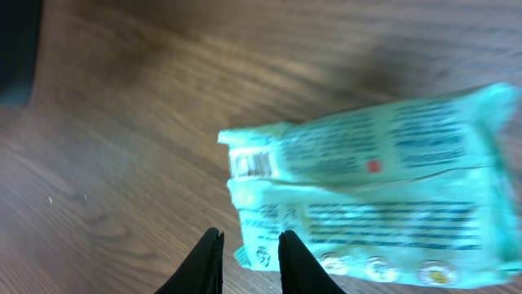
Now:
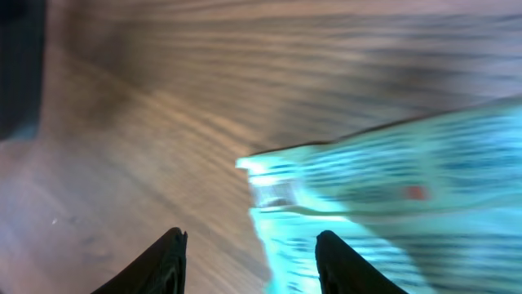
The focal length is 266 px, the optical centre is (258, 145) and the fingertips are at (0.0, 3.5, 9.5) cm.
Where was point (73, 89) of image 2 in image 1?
[84, 42]
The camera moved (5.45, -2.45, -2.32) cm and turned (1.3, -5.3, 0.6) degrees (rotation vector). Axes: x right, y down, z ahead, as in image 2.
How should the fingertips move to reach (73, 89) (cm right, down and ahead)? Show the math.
Match in image 1: (84, 42)
Lens distortion: small
Corrected for the turn = (84, 42) rotated by (-1.3, 5.3, -0.6) degrees = (117, 56)
Shift in x = 117 - 73 = 44 px
Pixels from centre = 117 - 258 = -141 px
Depth = (focal length * move right - pixels from centre * move ahead) / shift = (266 * 5.45 - (-141) * (-2.32)) / 44 = (1449.7 - 327.12) / 44 = 1122.58 / 44 = 25.5 cm
Right of the camera ~ -18.0 cm
Down from the camera ~ -5.5 cm
From the fingertips = (right, down, depth) - fingertips = (-18.0, -5.5, 25.5) - (0.0, 3.5, 9.5) = (-18.0, -9.0, 16.0) cm
If I closed now, would that point be between the fingertips? no
